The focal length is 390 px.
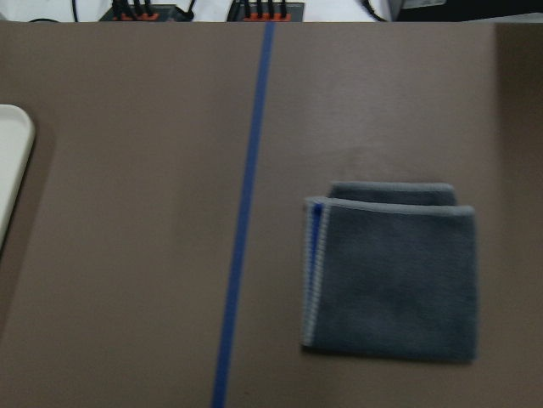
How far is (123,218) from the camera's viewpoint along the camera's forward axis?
34.7 centimetres

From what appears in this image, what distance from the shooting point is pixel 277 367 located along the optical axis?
298 mm

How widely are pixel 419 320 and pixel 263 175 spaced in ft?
0.561

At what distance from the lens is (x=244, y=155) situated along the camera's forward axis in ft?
1.162

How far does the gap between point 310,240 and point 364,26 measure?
22.2 cm

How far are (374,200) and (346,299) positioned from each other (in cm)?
8.3

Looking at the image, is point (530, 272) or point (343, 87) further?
point (343, 87)

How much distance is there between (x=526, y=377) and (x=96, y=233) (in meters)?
0.358

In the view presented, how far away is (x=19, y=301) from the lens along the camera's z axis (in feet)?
1.089

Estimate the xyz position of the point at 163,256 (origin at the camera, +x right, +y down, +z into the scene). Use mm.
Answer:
(-93, 45, 333)

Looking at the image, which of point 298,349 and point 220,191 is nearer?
point 298,349

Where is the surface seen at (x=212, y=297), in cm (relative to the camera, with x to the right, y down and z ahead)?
(-4.9, 7.6, 31.9)

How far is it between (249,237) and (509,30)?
1.026ft

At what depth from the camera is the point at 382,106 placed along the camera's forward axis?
1.170 ft

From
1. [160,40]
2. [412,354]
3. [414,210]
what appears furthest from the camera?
[160,40]

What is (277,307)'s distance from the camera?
0.311 metres

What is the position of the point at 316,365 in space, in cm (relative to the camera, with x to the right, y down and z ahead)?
(3.3, 12.2, 29.6)

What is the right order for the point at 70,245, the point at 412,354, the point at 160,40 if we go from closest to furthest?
the point at 412,354
the point at 70,245
the point at 160,40

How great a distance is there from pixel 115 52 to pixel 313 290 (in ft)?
1.019

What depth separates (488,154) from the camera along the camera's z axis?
0.334 metres

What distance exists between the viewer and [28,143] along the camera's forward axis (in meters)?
0.372

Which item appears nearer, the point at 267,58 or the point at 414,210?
the point at 414,210

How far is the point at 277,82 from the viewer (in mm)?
374
